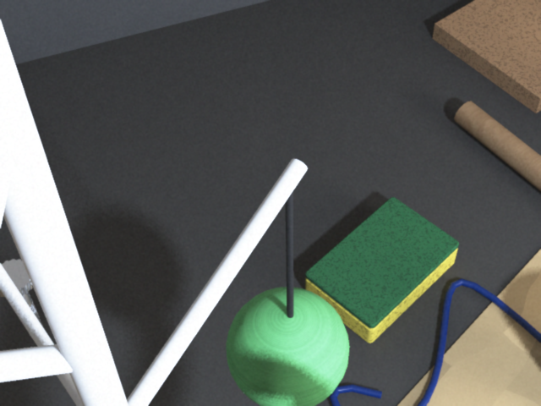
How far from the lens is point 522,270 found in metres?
0.753

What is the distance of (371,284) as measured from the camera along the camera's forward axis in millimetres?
715

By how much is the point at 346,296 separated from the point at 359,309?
0.051 ft

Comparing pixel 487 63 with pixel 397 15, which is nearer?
pixel 487 63

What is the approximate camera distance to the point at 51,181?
8.58 inches

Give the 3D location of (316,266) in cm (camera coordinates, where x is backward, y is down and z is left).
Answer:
(-72.7, 5.2, -3.8)

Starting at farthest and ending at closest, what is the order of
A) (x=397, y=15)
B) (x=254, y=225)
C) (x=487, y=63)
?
1. (x=397, y=15)
2. (x=487, y=63)
3. (x=254, y=225)

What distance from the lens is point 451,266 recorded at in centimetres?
75.9

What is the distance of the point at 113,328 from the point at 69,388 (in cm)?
35.9

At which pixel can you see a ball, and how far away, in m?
(287,348), 0.447 m

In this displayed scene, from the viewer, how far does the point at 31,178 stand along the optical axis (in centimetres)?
20.8

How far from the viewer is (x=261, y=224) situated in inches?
14.14

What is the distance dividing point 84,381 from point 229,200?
530 millimetres

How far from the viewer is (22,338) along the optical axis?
0.724 metres

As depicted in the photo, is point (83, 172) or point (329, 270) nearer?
point (329, 270)

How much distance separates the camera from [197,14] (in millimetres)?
967

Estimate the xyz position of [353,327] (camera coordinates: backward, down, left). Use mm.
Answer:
(-716, 101, -67)

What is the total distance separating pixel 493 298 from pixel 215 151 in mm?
293
